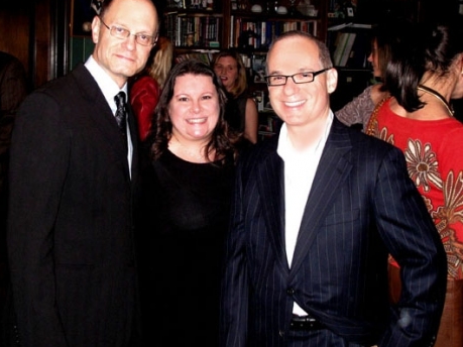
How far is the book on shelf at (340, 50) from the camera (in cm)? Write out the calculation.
Endpoints: (345, 32), (335, 65)
Real size: about 35.7 cm
Apparent size = sqrt((345 - 335)^2 + (65 - 32)^2) = 34 px
Focal length: about 570 px
Distance = focal length * real size / apparent size = 570 * 35.7 / 34 = 598.5 cm
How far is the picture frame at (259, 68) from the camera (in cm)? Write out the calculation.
Endpoints: (259, 54), (258, 83)
Real size: about 29.4 cm
Apparent size = sqrt((259 - 258)^2 + (83 - 54)^2) = 29 px
Distance = focal length * real size / apparent size = 570 * 29.4 / 29 = 577.9 cm
